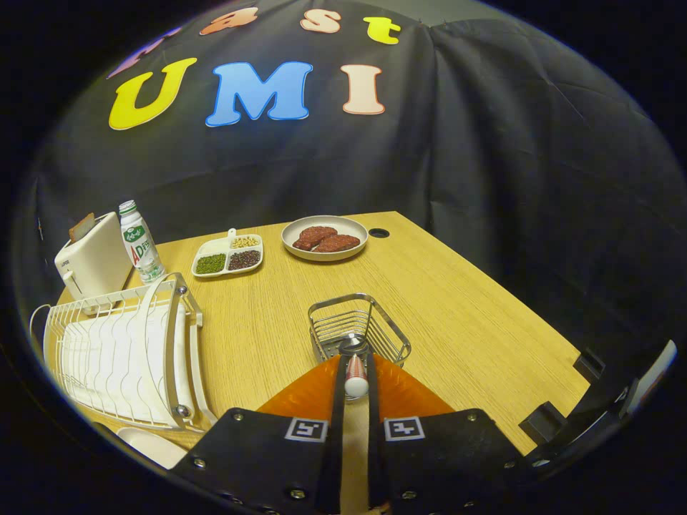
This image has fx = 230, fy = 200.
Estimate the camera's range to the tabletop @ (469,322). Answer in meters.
0.317 meters

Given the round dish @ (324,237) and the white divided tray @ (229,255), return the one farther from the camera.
the round dish

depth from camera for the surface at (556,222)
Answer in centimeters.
53.7 centimeters

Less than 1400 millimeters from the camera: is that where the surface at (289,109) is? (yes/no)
yes

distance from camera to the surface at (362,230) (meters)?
0.589 meters

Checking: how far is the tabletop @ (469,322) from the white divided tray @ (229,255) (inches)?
20.0 inches

